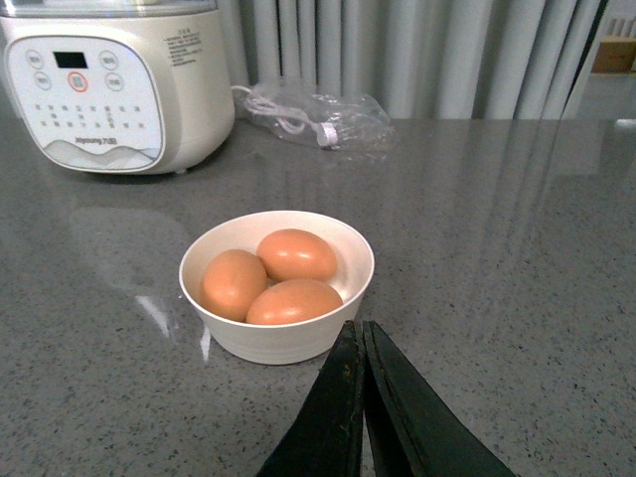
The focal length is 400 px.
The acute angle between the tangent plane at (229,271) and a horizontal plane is 12 degrees.
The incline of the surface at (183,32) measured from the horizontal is 87 degrees.
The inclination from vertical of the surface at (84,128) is 1 degree.
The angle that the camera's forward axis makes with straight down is 57 degrees.
